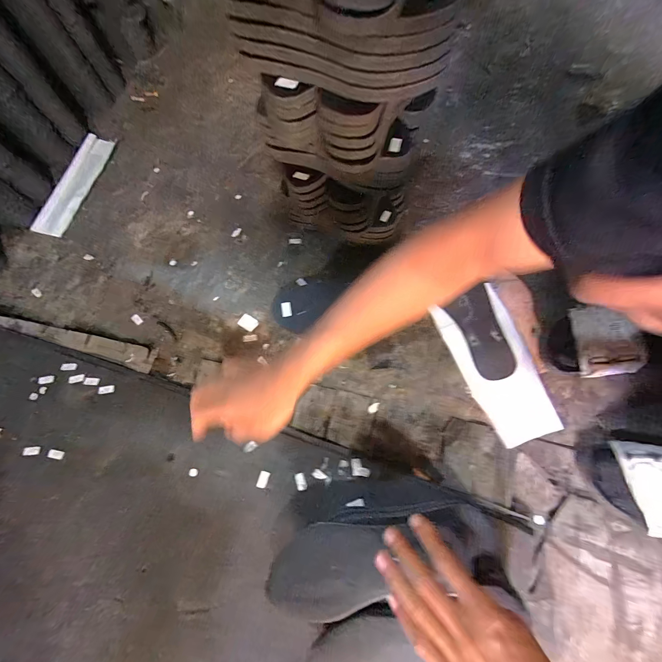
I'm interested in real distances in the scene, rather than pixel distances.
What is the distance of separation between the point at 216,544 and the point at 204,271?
478 mm

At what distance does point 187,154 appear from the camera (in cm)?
71.9

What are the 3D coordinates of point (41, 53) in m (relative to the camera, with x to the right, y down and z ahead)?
(-0.654, -0.628, 0.650)

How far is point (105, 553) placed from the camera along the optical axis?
424 millimetres

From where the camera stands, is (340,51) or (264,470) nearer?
(340,51)

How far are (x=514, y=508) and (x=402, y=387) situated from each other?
9.04 inches

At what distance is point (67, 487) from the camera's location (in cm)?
45.4

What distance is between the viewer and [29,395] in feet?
1.658

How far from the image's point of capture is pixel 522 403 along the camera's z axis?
466 millimetres

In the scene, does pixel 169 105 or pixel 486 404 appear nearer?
pixel 486 404

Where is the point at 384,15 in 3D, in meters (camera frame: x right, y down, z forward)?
(0.043, -0.256, 0.233)

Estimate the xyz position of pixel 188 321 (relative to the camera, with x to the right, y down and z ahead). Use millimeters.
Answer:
(-278, -18, 558)

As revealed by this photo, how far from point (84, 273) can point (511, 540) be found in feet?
2.950

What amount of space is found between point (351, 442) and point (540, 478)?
0.287m

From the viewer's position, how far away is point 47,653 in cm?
39.0

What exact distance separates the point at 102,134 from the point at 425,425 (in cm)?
104.1

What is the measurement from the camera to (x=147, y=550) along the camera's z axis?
0.425 m

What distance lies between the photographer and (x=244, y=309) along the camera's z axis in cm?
55.6

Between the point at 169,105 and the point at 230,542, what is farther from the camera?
the point at 169,105

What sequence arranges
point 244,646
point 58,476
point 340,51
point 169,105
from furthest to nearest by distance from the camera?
point 169,105 > point 58,476 > point 244,646 > point 340,51

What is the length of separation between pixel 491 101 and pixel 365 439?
3.097 feet

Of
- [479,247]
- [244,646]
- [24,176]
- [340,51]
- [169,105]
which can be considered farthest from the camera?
[169,105]

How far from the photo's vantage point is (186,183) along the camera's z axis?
2.197ft
